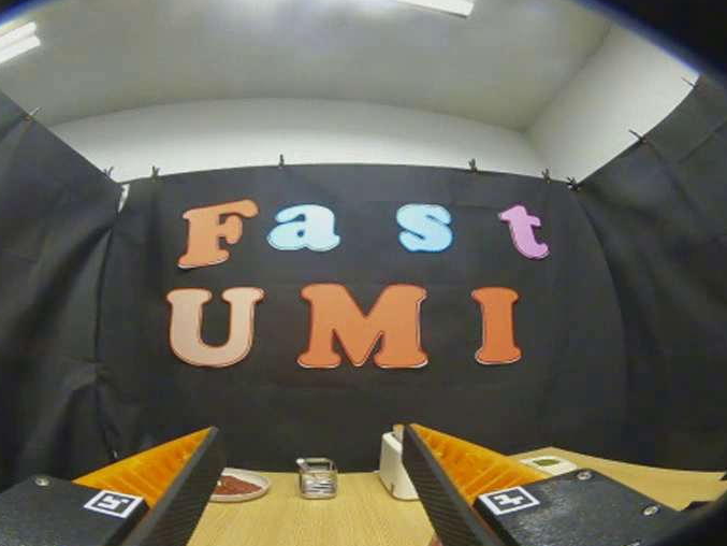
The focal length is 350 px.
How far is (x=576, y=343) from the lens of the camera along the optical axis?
39.41 inches

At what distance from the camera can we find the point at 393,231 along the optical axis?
3.663 feet

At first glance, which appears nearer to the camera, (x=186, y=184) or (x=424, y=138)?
(x=186, y=184)

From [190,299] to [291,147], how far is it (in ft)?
3.611

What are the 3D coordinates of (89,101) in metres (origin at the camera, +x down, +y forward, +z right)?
(-1.342, 1.446, -1.613)

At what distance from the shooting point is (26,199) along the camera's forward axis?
61.5cm

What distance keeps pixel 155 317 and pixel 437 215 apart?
3.255 ft

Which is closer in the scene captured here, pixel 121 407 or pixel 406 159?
pixel 121 407

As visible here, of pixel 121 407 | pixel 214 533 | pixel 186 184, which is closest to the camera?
pixel 214 533

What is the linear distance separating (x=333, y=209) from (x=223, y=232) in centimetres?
36.6

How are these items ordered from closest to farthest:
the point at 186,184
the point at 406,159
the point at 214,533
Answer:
1. the point at 214,533
2. the point at 186,184
3. the point at 406,159

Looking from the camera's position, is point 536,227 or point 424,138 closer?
point 536,227

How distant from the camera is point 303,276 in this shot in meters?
1.037

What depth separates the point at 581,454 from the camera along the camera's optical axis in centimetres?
86.2

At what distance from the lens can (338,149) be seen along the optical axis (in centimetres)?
172.1

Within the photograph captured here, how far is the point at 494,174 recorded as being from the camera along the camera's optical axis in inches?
49.01

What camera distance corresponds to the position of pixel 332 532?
0.465 meters

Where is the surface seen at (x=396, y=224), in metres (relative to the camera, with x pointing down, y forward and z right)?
(-0.182, 1.128, 0.110)

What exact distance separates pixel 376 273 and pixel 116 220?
0.931m

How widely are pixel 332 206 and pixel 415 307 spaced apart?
455mm

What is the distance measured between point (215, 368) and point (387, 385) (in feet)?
1.643

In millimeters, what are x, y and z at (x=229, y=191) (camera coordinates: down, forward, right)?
(-334, 1128, -451)

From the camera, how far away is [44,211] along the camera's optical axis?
2.273ft
